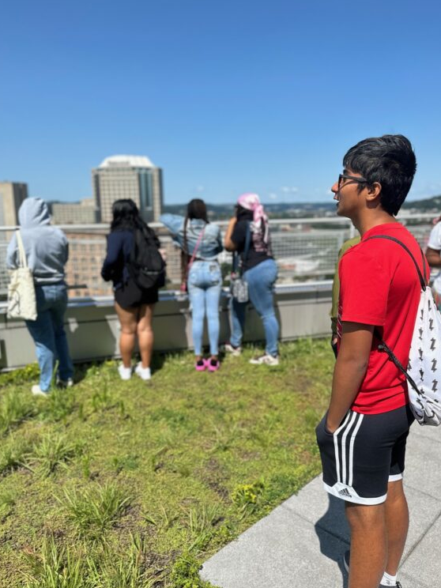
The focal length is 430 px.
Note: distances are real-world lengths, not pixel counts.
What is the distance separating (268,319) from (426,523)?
2.72 metres

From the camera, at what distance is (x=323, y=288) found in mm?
5862

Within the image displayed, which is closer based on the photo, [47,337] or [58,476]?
[58,476]

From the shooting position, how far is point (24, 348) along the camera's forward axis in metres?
4.77

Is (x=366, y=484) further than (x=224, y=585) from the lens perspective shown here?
No

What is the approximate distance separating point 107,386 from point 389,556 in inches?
125

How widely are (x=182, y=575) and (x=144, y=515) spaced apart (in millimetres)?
534

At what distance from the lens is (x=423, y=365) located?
1.53 m

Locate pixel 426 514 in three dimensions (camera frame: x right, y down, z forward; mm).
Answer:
(1195, 1283, 2558)

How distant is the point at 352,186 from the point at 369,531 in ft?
4.15

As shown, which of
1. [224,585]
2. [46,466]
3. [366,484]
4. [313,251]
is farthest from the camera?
[313,251]

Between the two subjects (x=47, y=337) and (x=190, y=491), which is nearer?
(x=190, y=491)

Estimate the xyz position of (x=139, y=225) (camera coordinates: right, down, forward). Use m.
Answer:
(-0.79, -0.67, 4.24)

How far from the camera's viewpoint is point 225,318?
5.52 meters

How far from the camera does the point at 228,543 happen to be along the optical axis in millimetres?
2376

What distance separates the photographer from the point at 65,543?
237 centimetres

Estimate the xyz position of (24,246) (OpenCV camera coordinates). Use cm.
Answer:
(-173, -42, 382)

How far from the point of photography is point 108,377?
4.64 meters

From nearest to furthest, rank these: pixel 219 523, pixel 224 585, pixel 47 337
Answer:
1. pixel 224 585
2. pixel 219 523
3. pixel 47 337

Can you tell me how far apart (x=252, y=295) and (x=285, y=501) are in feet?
8.24

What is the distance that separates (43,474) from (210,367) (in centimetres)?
224

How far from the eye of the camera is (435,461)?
10.2 ft

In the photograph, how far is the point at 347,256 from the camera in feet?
4.83
